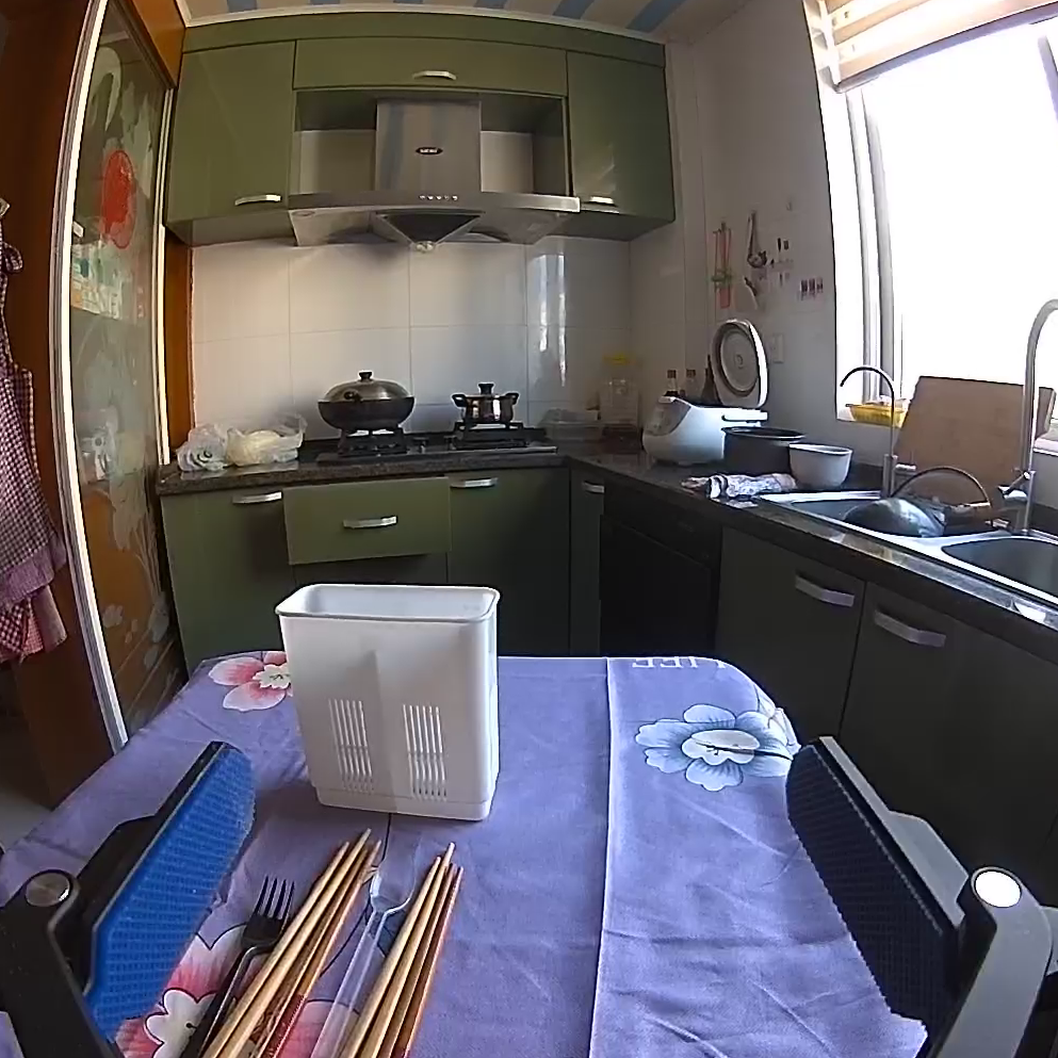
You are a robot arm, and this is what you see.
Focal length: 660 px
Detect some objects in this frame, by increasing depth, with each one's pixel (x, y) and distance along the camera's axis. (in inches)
- wooden cutting board: [974, 426]; 43.1 in
- white rice cooker: [677, 430]; 64.3 in
- stainless steel range hood: [427, 189]; 75.2 in
- black wok: [367, 403]; 78.1 in

